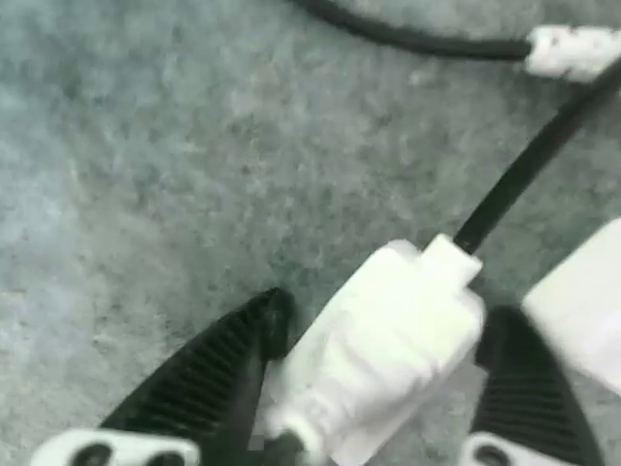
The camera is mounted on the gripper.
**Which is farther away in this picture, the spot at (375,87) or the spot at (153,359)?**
spot at (153,359)

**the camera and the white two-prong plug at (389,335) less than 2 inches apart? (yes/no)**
no

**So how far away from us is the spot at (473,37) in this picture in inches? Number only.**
3.5

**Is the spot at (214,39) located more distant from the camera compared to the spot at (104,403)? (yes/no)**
no

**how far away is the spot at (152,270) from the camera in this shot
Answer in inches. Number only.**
4.7

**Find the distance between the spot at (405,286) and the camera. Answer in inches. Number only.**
3.8

